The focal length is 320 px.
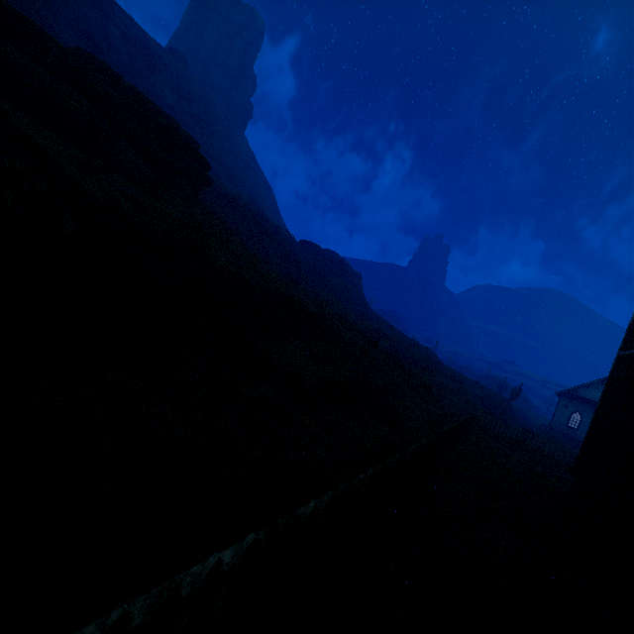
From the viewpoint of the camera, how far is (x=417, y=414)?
13.8 meters

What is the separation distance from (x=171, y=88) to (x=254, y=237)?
27.8m

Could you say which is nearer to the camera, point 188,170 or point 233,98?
point 188,170

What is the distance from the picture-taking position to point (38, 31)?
984 centimetres

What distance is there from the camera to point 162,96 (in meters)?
37.2

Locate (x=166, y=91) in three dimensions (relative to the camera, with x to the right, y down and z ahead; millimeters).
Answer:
(-18198, -27327, 38438)

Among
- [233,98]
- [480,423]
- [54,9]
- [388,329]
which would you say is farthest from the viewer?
[233,98]

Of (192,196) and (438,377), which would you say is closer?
(192,196)

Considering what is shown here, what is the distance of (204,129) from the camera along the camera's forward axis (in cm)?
4691

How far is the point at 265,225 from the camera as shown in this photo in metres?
35.1

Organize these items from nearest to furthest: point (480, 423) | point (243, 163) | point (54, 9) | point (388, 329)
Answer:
point (480, 423)
point (54, 9)
point (388, 329)
point (243, 163)

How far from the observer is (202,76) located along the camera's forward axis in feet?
195

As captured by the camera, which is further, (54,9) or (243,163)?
(243,163)

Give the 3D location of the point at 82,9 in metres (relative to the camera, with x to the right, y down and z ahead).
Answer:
(-21.39, -28.08, 28.94)

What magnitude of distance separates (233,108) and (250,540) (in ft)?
252

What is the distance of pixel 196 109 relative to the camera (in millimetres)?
45562

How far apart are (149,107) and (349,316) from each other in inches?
810

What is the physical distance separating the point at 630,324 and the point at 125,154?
60.3 ft

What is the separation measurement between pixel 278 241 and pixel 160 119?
19567 mm

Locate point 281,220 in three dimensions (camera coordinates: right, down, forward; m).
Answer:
(-7.17, -19.69, 64.62)

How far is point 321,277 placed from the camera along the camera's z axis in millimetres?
39062

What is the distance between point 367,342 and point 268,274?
7.84 metres

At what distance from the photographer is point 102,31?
98.6 feet
